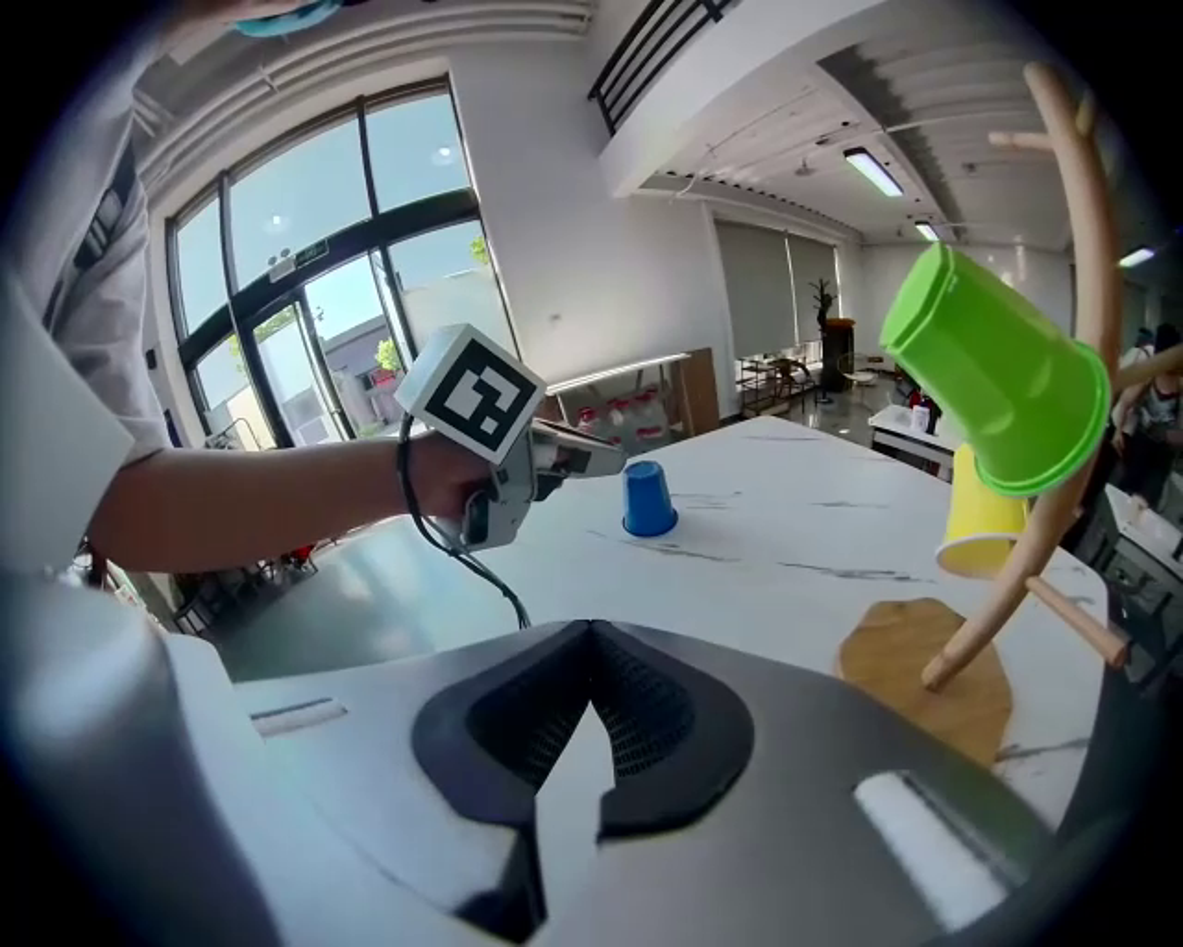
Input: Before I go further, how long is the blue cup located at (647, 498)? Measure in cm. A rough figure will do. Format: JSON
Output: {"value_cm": 9}
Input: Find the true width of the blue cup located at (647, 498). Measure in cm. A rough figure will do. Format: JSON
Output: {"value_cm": 6}
